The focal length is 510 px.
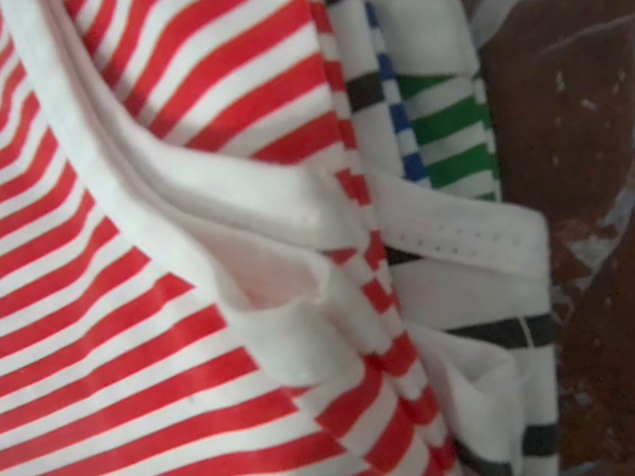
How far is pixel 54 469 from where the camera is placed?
0.444 feet

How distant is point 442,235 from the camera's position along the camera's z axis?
85 mm

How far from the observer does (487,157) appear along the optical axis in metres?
0.099

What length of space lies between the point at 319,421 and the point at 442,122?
0.058 m

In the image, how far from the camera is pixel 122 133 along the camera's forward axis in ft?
0.372

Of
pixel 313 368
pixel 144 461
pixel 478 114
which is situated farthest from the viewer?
pixel 144 461

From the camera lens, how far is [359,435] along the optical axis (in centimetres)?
8.1

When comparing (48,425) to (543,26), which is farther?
(48,425)

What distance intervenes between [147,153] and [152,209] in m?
0.011

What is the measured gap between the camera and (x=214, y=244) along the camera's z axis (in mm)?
94

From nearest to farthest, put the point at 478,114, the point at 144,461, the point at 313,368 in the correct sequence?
1. the point at 313,368
2. the point at 478,114
3. the point at 144,461

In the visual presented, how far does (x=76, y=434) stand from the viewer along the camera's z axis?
0.434ft

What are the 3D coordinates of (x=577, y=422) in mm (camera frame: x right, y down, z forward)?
(54, 35, 97)

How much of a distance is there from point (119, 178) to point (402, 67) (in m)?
0.061

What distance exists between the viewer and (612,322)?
0.094 meters

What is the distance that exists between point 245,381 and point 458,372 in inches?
1.68

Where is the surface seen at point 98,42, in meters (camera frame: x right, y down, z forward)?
(-0.047, -0.039, 0.121)

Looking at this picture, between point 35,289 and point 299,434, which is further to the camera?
point 35,289

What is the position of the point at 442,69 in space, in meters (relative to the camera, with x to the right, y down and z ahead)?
(0.024, -0.029, 0.097)

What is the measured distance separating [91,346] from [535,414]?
104 millimetres

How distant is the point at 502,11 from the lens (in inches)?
4.06

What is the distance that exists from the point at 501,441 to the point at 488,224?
34mm

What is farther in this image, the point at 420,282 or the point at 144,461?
the point at 144,461
